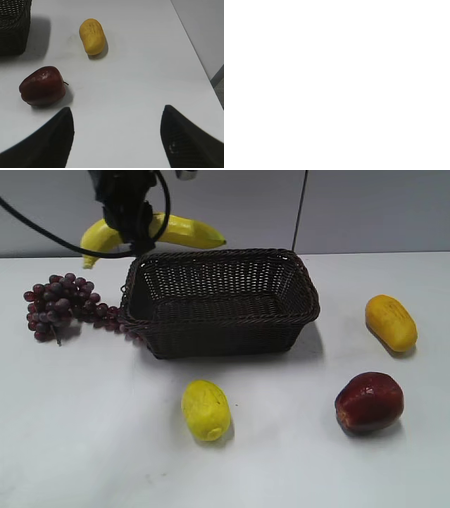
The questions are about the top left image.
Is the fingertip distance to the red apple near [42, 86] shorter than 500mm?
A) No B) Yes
B) Yes

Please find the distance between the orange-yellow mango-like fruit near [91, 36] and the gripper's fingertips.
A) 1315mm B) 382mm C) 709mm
B) 382mm

